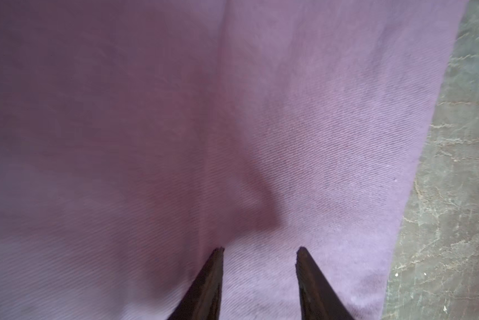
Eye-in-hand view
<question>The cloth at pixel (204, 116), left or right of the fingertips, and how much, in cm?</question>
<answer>left 2.7</answer>
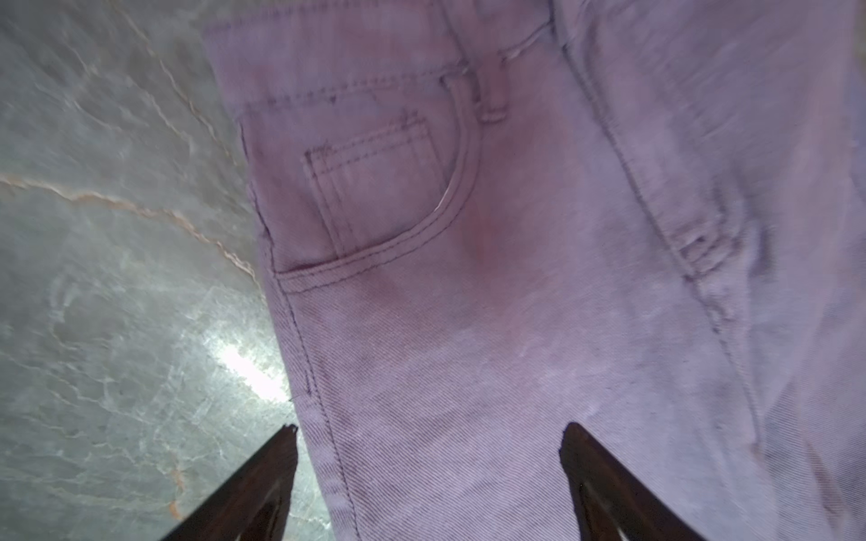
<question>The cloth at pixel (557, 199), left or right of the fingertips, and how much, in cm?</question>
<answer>right 6.5</answer>
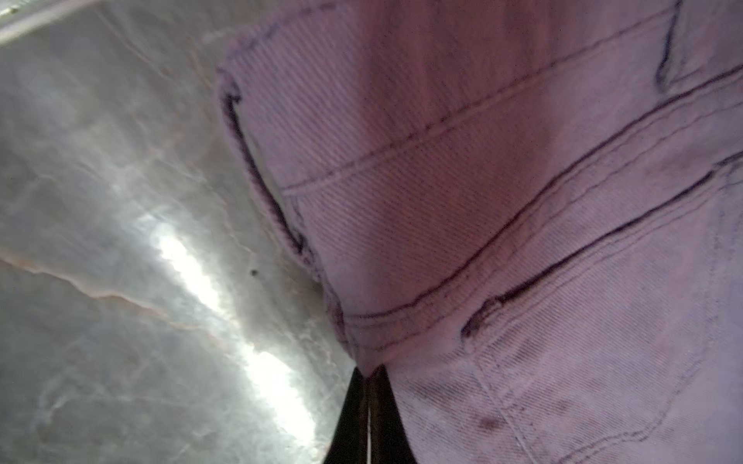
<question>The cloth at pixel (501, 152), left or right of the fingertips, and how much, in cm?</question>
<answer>right 5.1</answer>
